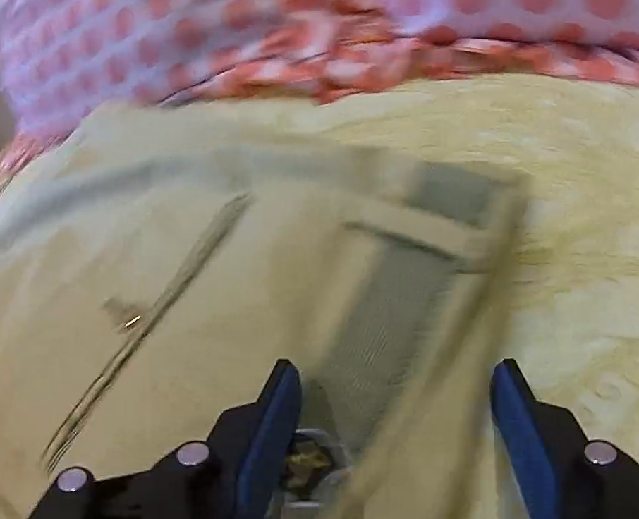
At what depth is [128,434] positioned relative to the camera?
0.117m

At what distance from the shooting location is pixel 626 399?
93 mm

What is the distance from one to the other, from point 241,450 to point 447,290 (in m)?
0.071

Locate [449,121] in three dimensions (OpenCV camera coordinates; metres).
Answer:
(0.065, -0.071, 0.209)

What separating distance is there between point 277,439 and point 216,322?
5.2 centimetres

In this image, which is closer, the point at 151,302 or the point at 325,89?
the point at 151,302

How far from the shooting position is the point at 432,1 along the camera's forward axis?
242 mm

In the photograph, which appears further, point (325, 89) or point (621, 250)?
point (325, 89)

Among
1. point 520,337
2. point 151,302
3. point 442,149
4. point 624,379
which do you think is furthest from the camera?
point 442,149

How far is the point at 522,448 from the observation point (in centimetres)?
8.3

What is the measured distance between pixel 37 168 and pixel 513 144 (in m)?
0.466

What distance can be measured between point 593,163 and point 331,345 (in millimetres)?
140

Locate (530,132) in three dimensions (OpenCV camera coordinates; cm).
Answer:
(10.0, -6.2, 18.6)

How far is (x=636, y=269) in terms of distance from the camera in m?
0.120

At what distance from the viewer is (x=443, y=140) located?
0.654 ft

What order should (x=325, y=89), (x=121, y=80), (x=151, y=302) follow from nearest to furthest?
1. (x=151, y=302)
2. (x=325, y=89)
3. (x=121, y=80)

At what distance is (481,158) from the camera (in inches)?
7.20

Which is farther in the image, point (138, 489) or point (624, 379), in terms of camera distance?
point (624, 379)

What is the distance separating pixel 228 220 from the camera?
0.160 metres

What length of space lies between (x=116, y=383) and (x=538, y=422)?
0.125m

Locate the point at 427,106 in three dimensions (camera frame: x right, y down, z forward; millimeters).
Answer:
(57, -85, 225)

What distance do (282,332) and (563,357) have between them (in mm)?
83

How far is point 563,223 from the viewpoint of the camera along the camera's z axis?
5.70 inches
